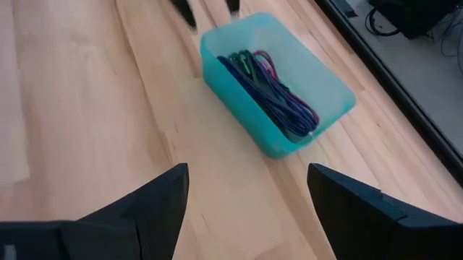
The translucent teal tray located at column 257, row 32 measures 192 millimetres across.
The translucent teal tray located at column 257, row 32 has a depth from the camera of 349 millimetres.
